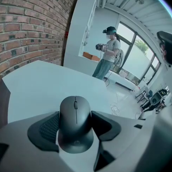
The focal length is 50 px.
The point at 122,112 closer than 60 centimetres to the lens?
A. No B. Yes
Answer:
A. No
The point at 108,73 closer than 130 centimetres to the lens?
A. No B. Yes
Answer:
A. No
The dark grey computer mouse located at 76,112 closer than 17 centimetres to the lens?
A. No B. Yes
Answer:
B. Yes
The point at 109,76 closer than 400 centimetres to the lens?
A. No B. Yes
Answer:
B. Yes
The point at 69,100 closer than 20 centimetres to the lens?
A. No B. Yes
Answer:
B. Yes
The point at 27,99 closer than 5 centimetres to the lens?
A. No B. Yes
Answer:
A. No
